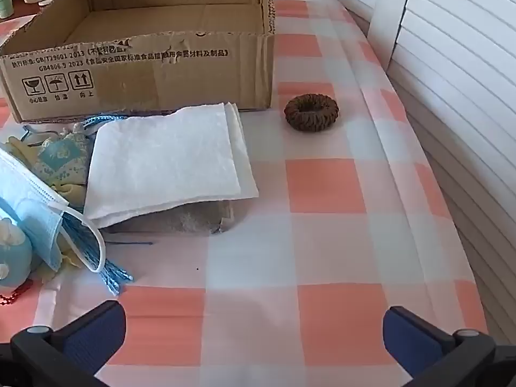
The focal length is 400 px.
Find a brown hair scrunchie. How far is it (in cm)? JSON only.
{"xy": [311, 111], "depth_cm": 34.2}
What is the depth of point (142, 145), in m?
0.272
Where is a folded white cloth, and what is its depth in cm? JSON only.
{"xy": [167, 163], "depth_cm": 25.8}
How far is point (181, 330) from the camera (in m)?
0.224
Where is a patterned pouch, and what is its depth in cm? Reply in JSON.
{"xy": [59, 163], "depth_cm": 27.2}
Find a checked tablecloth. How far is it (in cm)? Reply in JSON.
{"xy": [323, 233], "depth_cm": 27.3}
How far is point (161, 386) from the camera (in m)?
0.199
